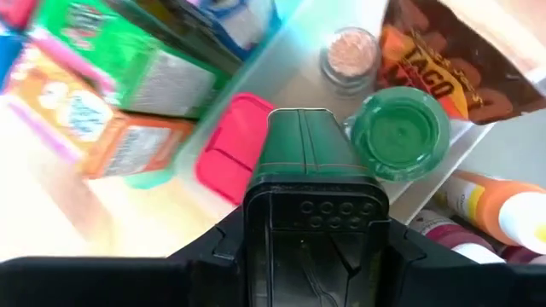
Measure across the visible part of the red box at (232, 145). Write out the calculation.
Real size ≈ 6.5 cm
Edge pixels: (215, 191), (253, 94)
Apparent size = √((253 − 215)² + (191 − 94)²) = 104 px
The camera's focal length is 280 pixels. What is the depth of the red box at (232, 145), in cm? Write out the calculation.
Distance = focal length × real size ÷ apparent size = 280 × 6.5 ÷ 104 = 17.5 cm
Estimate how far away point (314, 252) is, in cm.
6.7
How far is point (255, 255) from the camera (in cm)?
6.8
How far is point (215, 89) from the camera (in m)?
0.21
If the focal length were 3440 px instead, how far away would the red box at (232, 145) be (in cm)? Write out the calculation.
Distance = focal length × real size ÷ apparent size = 3440 × 6.5 ÷ 104 = 215.0 cm
